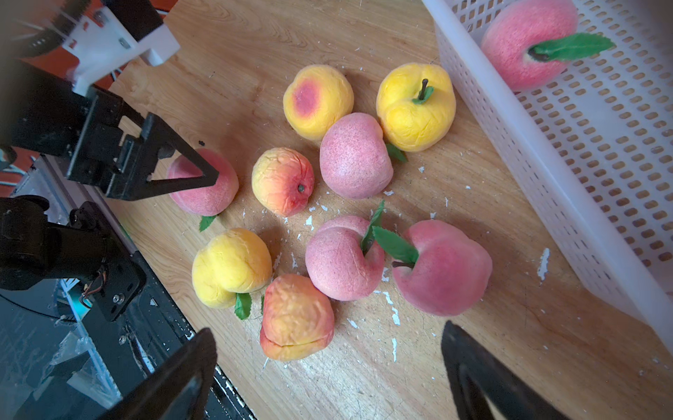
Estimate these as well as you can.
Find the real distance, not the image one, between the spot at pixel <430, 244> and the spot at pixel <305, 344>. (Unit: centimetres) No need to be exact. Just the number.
13
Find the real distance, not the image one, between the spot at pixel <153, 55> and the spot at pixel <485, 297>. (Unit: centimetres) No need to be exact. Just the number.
36
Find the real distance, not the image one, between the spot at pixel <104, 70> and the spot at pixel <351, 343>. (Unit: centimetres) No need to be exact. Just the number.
31
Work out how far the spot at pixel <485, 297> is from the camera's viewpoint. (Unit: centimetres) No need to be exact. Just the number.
22
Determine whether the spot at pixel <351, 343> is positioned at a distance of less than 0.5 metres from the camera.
yes
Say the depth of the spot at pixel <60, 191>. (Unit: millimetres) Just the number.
426
